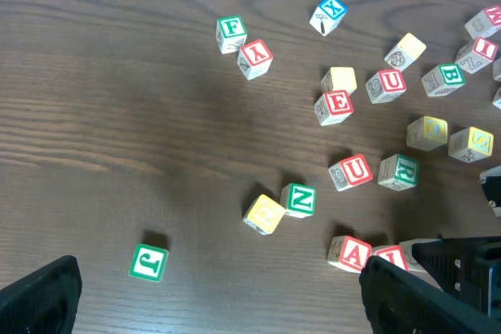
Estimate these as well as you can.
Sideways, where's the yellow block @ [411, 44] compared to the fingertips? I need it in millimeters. 247 mm to the right
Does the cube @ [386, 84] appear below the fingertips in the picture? No
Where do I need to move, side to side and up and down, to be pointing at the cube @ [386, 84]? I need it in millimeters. 204 mm to the right, 3 mm up
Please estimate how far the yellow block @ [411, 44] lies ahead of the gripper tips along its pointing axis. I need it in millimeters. 343 mm
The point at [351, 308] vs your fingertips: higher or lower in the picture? Lower
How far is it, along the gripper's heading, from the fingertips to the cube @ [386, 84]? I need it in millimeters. 301 mm
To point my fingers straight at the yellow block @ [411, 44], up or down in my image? Up
